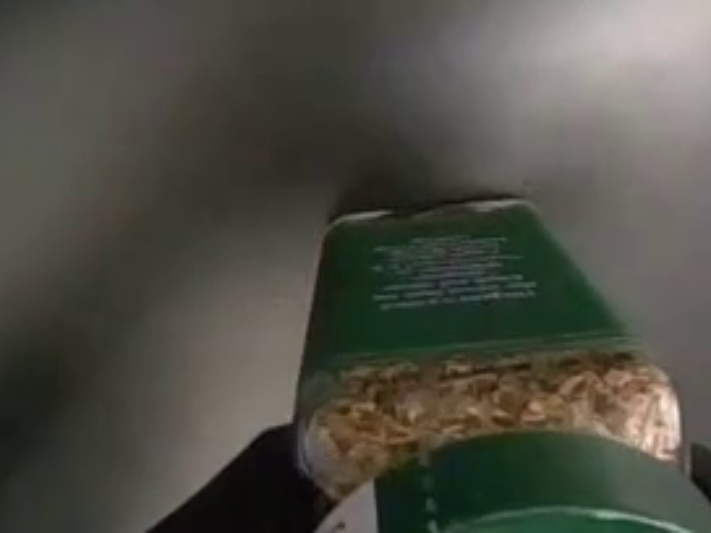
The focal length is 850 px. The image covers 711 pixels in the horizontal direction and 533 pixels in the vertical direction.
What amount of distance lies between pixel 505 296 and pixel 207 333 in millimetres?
83

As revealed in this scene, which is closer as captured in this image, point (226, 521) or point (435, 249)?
point (226, 521)

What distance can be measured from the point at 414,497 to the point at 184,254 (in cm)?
10.8

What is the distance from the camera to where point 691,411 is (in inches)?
7.12

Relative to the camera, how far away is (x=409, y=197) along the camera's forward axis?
6.50 inches

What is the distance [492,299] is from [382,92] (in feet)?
0.223

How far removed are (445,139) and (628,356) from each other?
0.276 feet

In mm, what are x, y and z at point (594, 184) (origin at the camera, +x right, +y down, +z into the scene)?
(48, -16, 166)

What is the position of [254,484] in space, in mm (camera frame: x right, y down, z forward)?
(-10, 23, 88)

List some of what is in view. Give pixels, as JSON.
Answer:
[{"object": "round green-lidded glass spice jar", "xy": [505, 502]}]

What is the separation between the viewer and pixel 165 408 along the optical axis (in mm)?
174

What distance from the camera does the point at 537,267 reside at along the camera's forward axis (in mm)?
113

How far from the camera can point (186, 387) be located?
0.173 meters

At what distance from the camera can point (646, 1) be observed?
157mm

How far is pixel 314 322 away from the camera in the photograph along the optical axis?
0.363 ft

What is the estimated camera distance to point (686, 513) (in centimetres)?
6.5

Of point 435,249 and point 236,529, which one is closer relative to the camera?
point 236,529

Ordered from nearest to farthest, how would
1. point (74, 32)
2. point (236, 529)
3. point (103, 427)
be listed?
point (236, 529) → point (74, 32) → point (103, 427)
